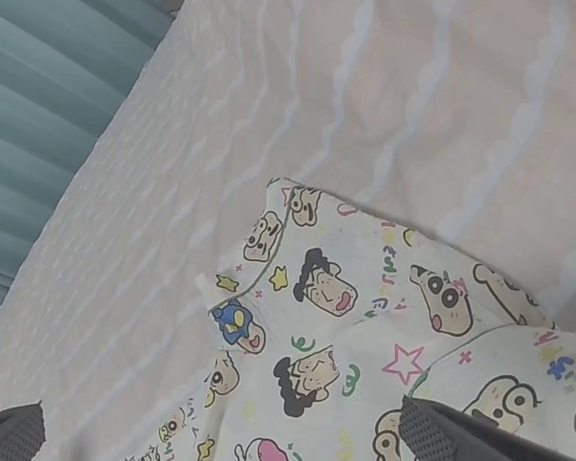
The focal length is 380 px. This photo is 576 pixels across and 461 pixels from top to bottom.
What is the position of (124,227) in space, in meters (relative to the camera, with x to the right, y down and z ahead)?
(-0.292, -0.004, 0.638)

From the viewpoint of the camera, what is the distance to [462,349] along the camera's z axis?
7.97 inches

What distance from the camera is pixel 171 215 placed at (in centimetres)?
52.5

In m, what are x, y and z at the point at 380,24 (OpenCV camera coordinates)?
(0.081, -0.166, 0.290)

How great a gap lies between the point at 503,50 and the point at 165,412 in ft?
1.38

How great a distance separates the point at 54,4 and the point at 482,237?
1.51 m

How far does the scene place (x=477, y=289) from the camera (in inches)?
8.07

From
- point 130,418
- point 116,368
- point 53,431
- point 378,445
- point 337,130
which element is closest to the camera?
point 378,445

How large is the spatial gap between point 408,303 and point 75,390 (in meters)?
0.54

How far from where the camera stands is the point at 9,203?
1.30 m

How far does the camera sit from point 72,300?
2.269 feet

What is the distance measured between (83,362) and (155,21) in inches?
52.19

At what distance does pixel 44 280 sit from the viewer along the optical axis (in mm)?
913

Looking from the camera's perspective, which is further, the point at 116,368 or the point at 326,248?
the point at 116,368

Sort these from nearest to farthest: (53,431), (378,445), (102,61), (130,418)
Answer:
(378,445)
(130,418)
(53,431)
(102,61)

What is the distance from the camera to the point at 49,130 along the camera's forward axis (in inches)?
49.87

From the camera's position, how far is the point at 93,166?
3.386 feet

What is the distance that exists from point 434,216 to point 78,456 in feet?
1.73

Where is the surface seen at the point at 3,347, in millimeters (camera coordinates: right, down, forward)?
(-920, 399, 997)

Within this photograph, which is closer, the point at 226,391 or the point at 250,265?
the point at 226,391

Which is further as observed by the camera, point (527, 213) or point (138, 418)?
point (138, 418)

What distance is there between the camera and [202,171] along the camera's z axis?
50.3cm

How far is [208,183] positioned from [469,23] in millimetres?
343
